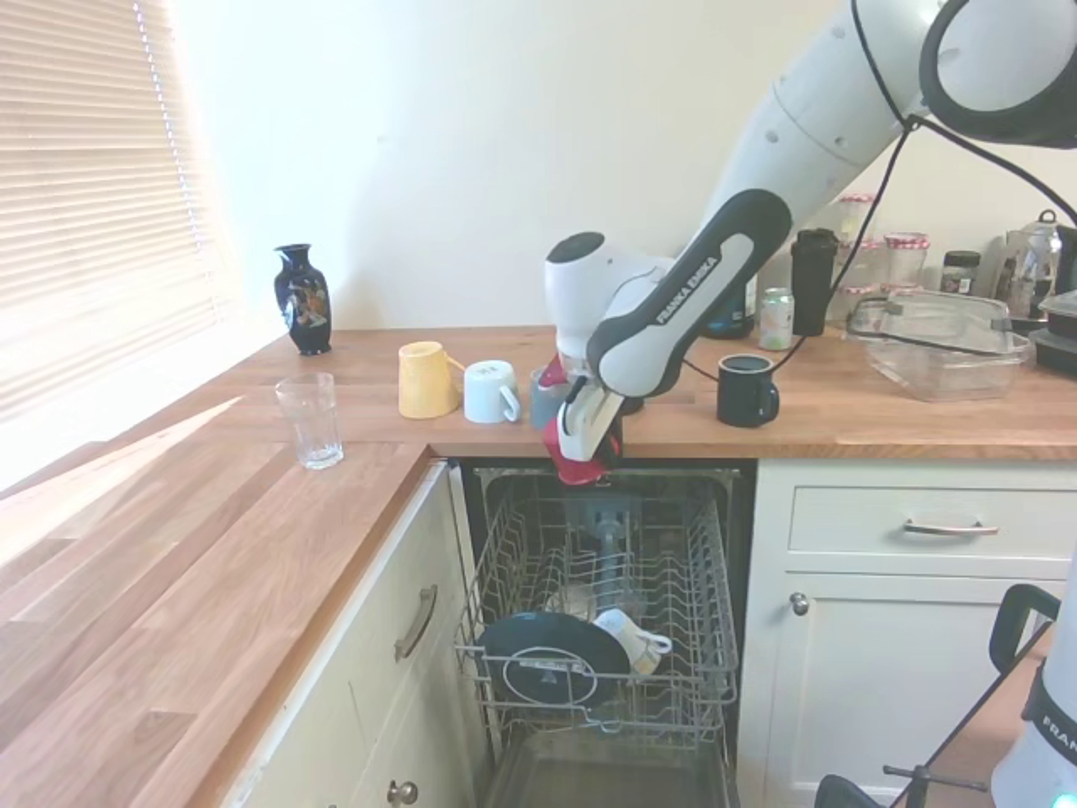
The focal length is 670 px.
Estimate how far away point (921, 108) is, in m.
0.51
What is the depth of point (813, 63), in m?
0.53
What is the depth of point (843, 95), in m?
0.52
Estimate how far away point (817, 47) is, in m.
0.53
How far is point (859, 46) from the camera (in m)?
0.51
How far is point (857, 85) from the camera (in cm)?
51.3
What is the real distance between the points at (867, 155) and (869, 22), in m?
0.10
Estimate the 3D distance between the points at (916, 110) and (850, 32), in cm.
7.8
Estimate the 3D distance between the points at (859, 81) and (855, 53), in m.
0.02
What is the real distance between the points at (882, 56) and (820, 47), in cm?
5.1
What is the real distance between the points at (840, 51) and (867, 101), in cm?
4.4
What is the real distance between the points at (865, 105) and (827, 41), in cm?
6.0
